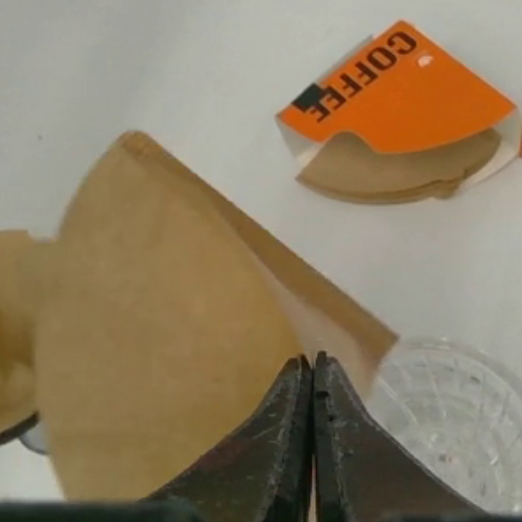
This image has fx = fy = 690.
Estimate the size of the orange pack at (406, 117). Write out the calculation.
True size ≈ 16.1 cm
Edges: (298, 174), (480, 80)
Apparent size = √((480 − 298)² + (174 − 80)²) = 205 px
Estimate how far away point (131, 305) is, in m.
0.171
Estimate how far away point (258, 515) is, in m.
0.069
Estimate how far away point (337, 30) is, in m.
0.617
